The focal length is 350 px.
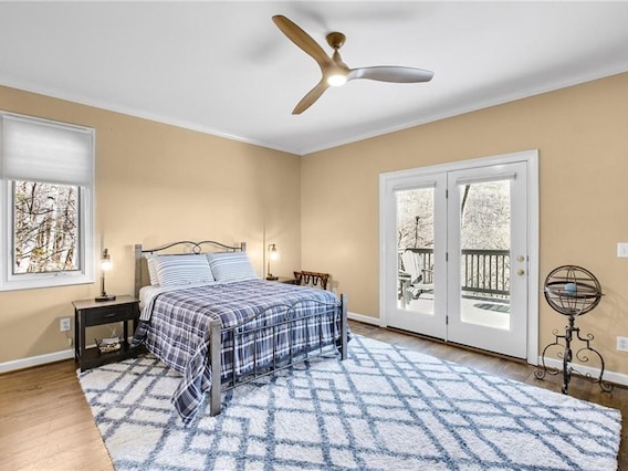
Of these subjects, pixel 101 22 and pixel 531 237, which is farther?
pixel 531 237

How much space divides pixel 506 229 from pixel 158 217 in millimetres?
3911

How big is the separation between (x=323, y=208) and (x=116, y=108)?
2952 millimetres

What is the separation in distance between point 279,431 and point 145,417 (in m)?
0.94

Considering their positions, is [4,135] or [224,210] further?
[224,210]

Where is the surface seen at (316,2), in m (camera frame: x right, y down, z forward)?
(0.02, -1.42, 2.12)

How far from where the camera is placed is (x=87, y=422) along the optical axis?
240cm

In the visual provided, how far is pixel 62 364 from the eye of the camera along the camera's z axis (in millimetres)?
3486

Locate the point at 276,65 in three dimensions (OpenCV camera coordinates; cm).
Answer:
(-31, -143, 293)

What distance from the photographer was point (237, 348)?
2.67 meters

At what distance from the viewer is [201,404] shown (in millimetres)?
2556

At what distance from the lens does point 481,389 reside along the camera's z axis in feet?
8.96

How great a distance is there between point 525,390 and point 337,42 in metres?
3.03

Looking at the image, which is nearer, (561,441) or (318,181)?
(561,441)

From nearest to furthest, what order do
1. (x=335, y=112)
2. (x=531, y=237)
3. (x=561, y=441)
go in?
(x=561, y=441), (x=531, y=237), (x=335, y=112)

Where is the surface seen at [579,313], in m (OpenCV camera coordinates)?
(2.17, 0.64, 2.73)

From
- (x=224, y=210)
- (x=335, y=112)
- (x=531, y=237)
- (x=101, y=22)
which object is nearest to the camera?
(x=101, y=22)

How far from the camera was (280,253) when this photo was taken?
553 centimetres

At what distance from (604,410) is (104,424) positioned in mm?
3442

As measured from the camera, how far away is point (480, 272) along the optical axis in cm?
366

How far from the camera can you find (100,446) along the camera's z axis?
2.13 meters

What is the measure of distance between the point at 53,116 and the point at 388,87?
3.30 m

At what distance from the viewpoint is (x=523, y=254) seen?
3.33 m
